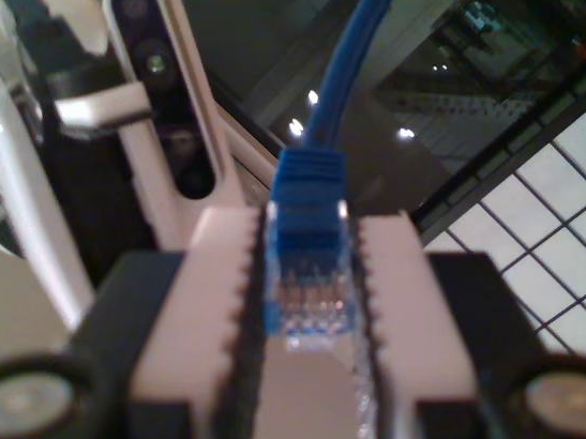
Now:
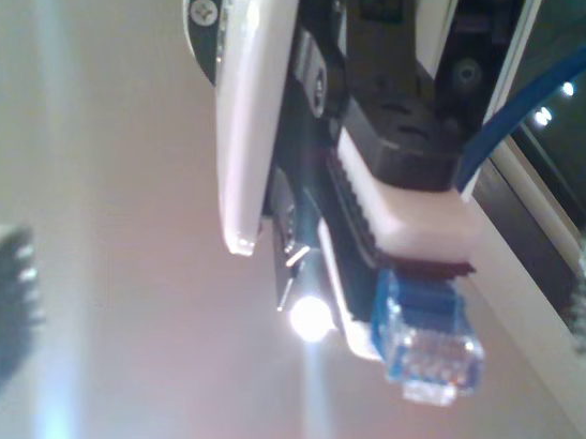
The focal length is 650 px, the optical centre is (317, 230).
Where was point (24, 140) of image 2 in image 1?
out of view
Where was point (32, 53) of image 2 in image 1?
out of view
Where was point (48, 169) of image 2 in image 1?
out of view
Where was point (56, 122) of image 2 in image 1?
out of view
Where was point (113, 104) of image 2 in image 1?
out of view
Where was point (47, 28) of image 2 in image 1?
out of view
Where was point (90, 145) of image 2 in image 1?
out of view
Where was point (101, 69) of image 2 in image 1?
out of view
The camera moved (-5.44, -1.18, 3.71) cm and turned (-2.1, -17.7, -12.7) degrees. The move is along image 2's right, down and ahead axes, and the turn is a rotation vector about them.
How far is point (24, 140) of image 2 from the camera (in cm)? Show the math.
Same point in image 1: out of view, so can't triangulate
Depth ~ 59.4 cm
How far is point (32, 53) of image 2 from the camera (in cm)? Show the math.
Same point in image 1: out of view, so can't triangulate
Depth ~ 61.7 cm
